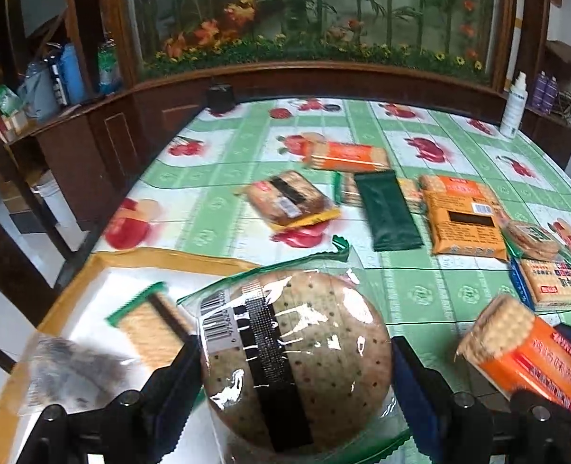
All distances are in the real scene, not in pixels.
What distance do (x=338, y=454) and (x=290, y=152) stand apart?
38.7cm

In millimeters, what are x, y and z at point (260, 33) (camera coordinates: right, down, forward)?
(-116, -875, 1061)

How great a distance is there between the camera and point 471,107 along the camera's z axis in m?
1.113

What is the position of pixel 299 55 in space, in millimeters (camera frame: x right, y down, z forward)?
(54, -773, 1102)

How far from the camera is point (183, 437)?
0.469ft

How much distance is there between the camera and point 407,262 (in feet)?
0.824

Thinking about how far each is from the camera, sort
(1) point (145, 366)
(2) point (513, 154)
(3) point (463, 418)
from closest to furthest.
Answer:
(3) point (463, 418) < (1) point (145, 366) < (2) point (513, 154)

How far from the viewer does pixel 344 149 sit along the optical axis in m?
0.376

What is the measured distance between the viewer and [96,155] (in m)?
1.166

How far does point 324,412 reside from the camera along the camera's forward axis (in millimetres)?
87

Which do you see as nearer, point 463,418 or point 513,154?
point 463,418

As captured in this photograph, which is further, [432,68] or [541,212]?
[432,68]

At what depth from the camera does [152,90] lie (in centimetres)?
112.7

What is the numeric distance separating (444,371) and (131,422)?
20.2cm

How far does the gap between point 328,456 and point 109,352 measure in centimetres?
19.1

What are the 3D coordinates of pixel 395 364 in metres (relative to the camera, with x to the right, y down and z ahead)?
(0.041, 0.048, 0.094)

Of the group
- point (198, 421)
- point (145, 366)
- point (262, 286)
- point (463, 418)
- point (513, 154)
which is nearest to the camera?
point (463, 418)

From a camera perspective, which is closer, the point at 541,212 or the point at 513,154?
the point at 541,212

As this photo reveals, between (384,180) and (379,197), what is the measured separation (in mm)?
27

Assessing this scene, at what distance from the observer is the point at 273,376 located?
93 millimetres

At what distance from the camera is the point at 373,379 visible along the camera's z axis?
3.63 inches

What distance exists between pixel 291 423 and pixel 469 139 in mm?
590

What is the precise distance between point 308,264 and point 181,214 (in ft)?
0.801
